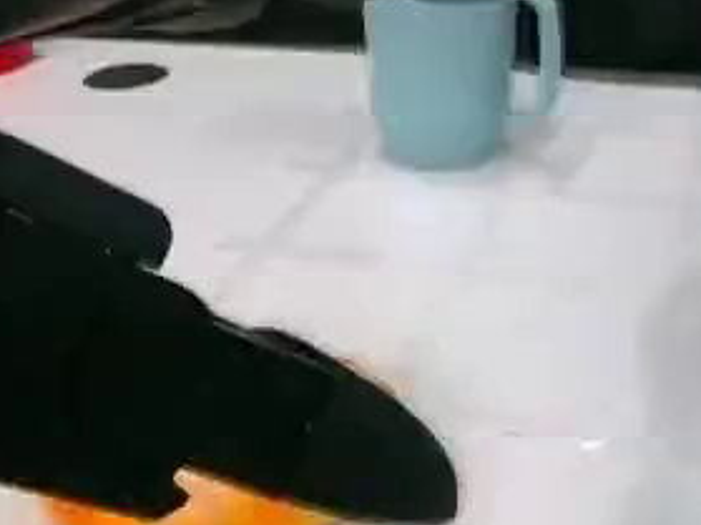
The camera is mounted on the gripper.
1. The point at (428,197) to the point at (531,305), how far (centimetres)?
10.5 cm
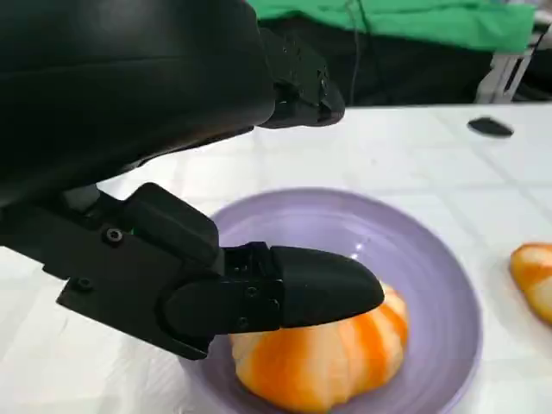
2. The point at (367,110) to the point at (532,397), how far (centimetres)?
41.9 cm
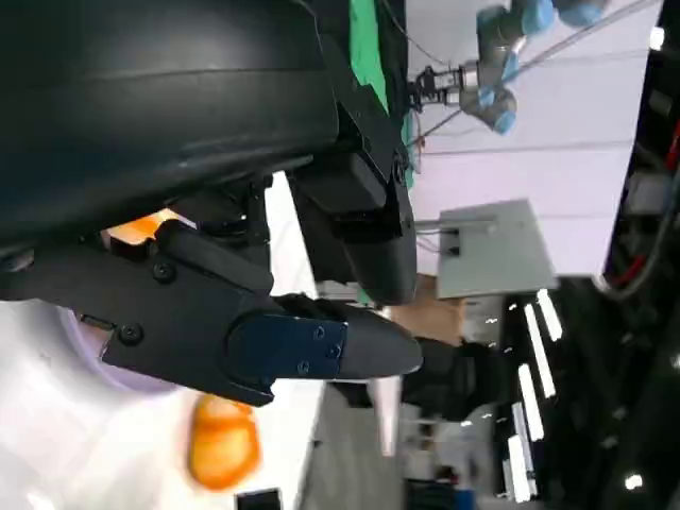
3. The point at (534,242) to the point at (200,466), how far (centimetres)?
124.7 cm
